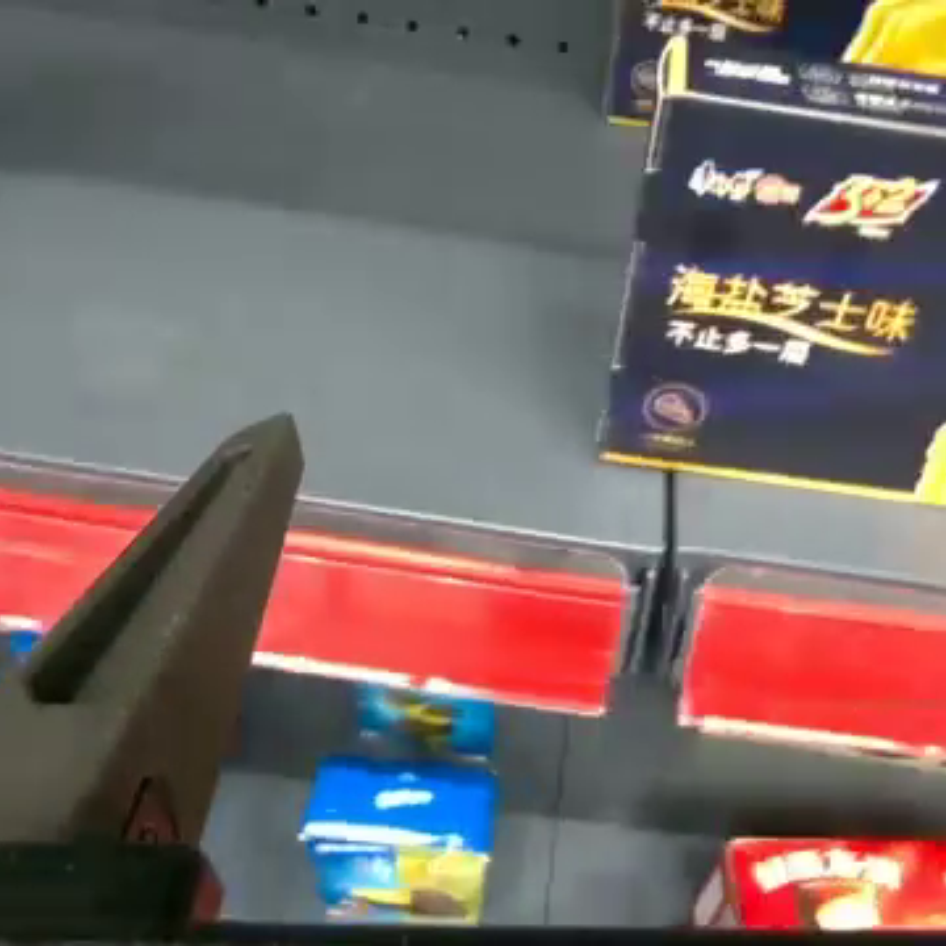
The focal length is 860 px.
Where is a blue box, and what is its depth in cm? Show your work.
Position in the image: (395, 831)
Endpoints: (300, 835), (489, 847)
Size in pixels = sqrt((489 - 300)^2 + (847 - 835)^2) = 189 px
Actual size: about 9.8 cm
Depth = focal length * actual size / size in pixels = 860 * 9.8 / 189 = 44.6 cm
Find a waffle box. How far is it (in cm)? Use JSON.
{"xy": [942, 253], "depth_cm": 19.5}
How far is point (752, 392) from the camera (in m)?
0.227
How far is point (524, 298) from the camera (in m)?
0.297
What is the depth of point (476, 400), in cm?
26.1
